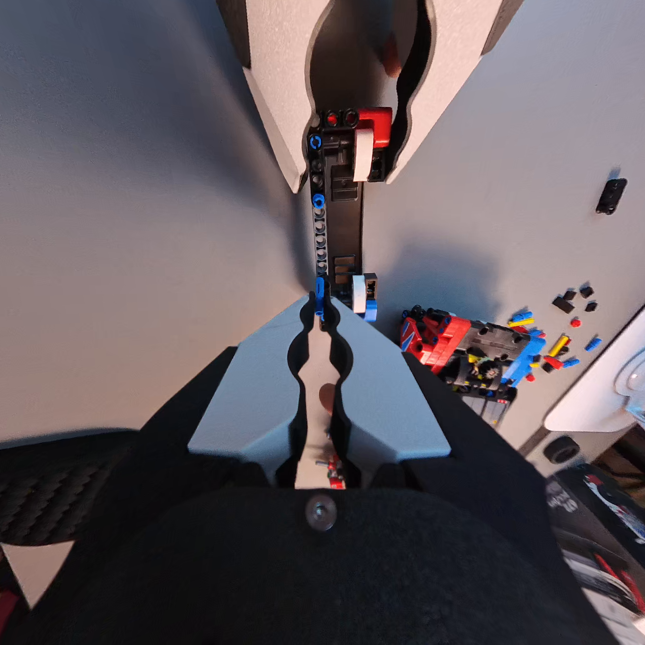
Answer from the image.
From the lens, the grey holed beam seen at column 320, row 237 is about 6in away.
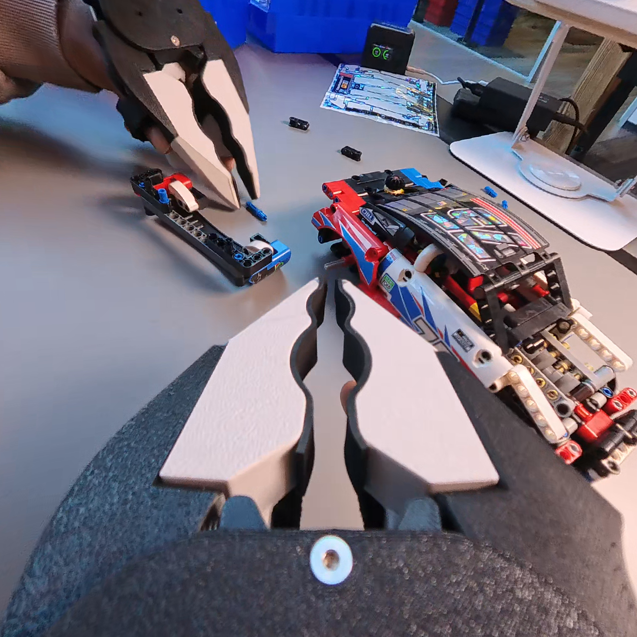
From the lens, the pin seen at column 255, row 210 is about 11in away.
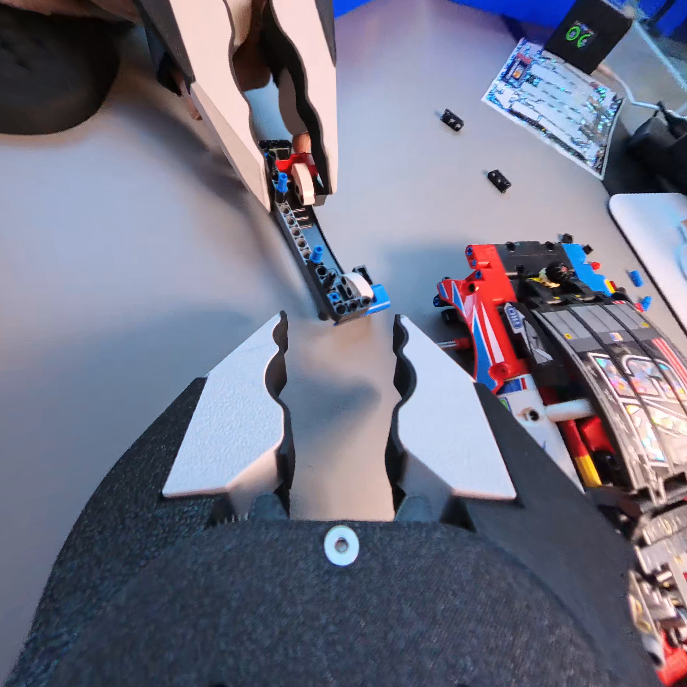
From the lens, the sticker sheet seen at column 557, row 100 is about 14in away.
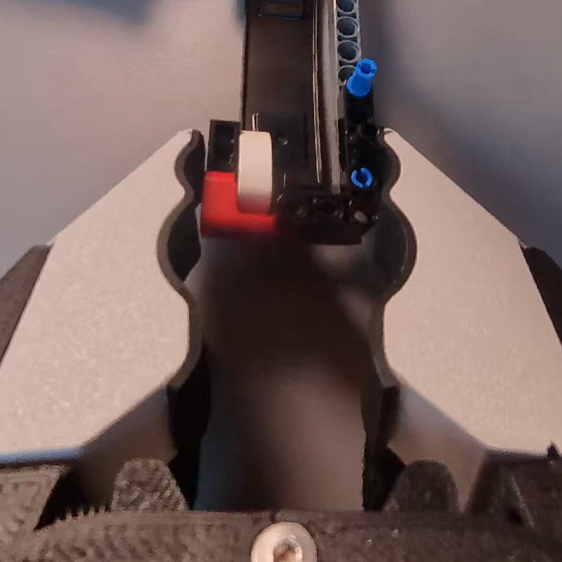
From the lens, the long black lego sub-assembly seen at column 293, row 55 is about 6in away.
